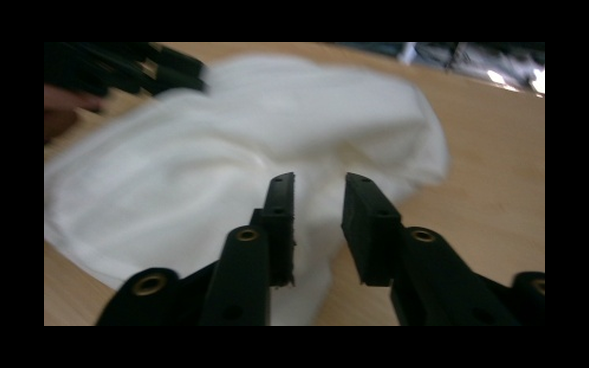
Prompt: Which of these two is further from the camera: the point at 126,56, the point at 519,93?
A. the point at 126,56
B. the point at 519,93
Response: B

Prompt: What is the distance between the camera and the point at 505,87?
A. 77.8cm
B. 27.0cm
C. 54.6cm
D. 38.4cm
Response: D

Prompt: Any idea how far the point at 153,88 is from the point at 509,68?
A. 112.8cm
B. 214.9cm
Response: B

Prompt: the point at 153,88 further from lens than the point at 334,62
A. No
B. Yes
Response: A

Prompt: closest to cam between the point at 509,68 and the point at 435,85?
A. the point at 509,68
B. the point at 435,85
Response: B

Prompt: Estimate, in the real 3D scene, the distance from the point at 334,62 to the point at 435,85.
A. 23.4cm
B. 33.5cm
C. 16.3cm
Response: C

